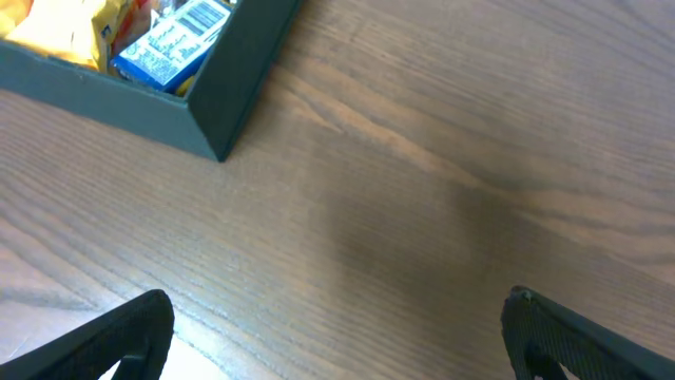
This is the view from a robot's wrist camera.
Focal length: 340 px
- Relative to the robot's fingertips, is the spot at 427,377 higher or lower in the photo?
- lower
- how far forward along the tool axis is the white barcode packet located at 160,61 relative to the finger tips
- 13.4 centimetres
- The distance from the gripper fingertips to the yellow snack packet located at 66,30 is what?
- 21.4 centimetres
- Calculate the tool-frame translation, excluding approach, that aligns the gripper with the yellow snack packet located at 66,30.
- 14.9 centimetres to the left; 7.3 centimetres up
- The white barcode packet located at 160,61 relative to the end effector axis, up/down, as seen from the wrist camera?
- 5.6 centimetres up
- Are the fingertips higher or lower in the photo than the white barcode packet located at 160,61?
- lower
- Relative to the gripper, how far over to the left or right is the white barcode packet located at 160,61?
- 10.0 centimetres to the left
